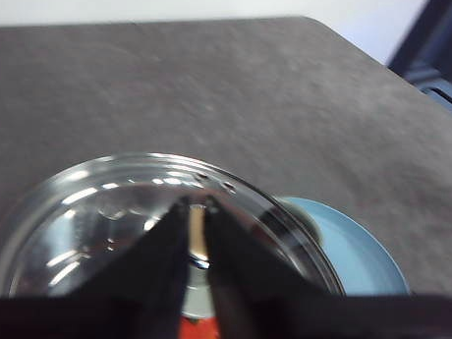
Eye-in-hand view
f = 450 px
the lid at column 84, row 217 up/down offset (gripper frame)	Down by 0.12 m.
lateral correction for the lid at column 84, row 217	Left.
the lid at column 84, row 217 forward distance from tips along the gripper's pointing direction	0.19 m.
